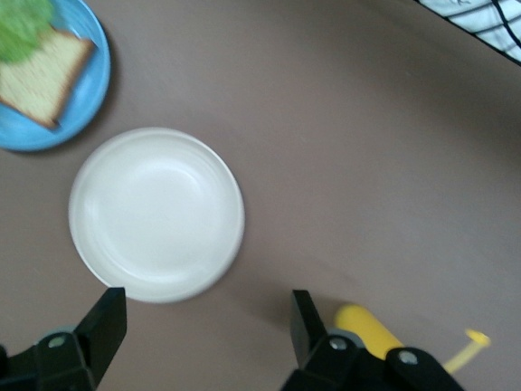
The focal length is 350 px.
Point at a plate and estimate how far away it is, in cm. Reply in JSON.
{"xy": [156, 205], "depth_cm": 42.5}
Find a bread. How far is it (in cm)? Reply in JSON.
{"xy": [35, 85], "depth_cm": 40.2}
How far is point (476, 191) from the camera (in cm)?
44.4
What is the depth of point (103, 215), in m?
0.42
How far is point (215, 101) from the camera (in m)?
0.43
